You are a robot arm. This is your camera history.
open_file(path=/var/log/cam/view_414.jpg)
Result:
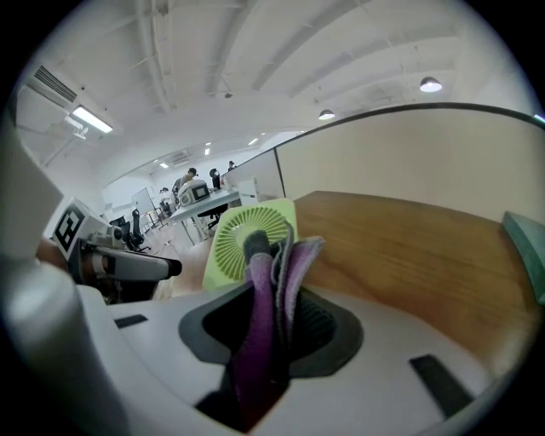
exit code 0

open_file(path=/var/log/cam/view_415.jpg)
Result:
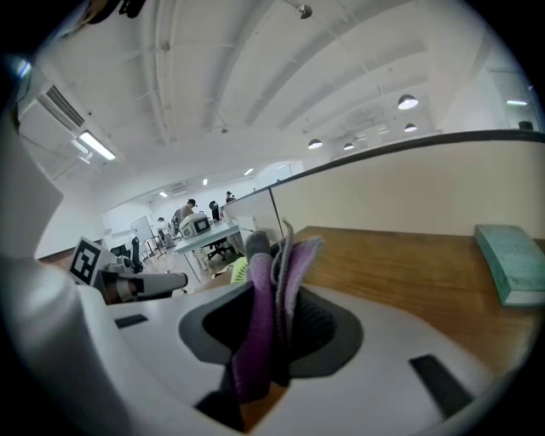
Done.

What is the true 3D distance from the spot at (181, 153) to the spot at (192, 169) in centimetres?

About 57.2 cm apart.

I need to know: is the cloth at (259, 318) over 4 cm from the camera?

yes

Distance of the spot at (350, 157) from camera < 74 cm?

yes

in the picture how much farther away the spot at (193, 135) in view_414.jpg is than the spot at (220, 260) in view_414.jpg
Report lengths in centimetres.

It's 264.2 cm farther away.

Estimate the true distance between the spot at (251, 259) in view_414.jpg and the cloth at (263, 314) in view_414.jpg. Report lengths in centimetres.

approx 4.6 cm

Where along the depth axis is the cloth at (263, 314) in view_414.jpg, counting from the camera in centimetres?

Somewhere near 7.9 cm.

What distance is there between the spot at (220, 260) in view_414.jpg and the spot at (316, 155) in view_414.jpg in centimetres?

Best guess: 53.1 cm.

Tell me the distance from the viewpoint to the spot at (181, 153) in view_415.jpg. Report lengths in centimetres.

About 298.8 cm.

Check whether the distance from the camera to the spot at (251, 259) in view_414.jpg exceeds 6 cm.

yes

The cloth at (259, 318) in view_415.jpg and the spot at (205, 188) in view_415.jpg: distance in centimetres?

Just about 523.3 cm.

